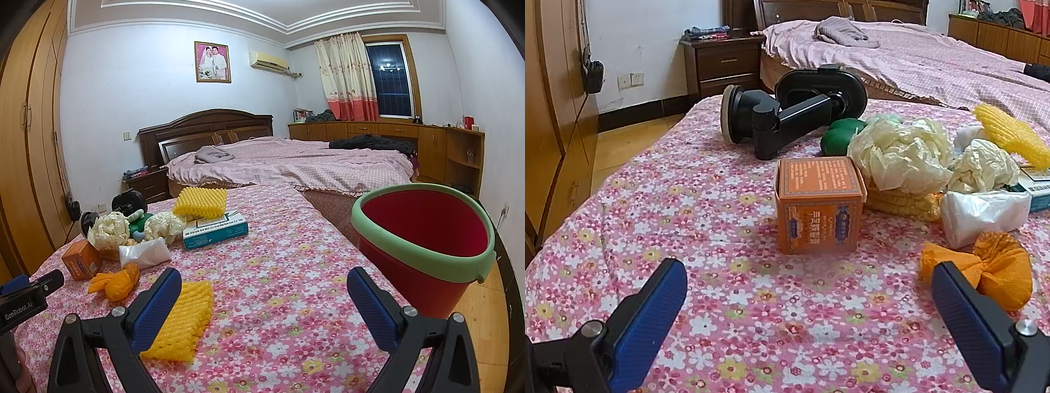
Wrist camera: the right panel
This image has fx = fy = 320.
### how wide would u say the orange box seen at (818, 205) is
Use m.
0.048 m

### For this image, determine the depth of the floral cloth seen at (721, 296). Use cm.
15.8 cm

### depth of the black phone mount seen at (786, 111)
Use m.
0.300 m

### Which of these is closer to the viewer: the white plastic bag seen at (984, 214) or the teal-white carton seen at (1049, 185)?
the white plastic bag

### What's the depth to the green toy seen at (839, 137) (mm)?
291 mm

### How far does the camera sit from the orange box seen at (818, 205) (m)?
0.173 m

